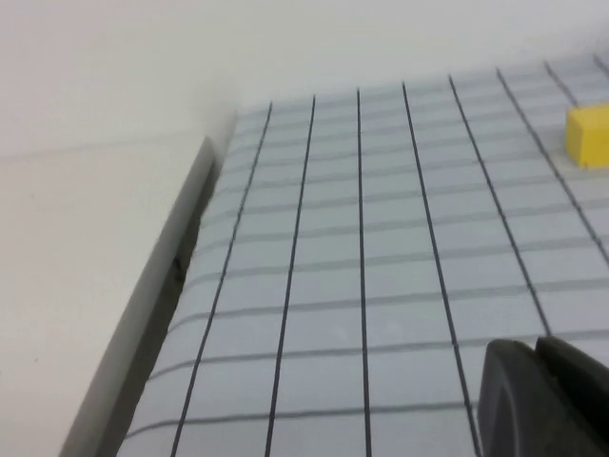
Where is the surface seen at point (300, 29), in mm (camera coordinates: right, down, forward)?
(-5, -220, 626)

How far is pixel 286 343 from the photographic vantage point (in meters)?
0.351

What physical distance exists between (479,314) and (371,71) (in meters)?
0.382

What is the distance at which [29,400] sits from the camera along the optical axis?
0.364 metres

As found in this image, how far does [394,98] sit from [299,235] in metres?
0.285

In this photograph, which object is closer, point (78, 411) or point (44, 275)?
point (78, 411)

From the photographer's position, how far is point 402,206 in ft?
1.525

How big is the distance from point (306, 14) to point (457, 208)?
0.967 feet

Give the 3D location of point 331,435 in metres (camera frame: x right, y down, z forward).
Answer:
(0.013, 0.102, 0.291)

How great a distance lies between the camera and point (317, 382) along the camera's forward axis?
12.65 inches

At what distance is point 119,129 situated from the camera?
699 mm

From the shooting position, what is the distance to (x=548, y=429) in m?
0.077

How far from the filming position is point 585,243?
388mm

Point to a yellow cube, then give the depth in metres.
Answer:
(590,135), 0.448 metres

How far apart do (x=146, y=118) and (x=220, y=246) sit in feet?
0.993

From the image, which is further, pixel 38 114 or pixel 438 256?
pixel 38 114

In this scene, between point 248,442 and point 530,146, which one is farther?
point 530,146

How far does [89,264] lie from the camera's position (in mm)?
488
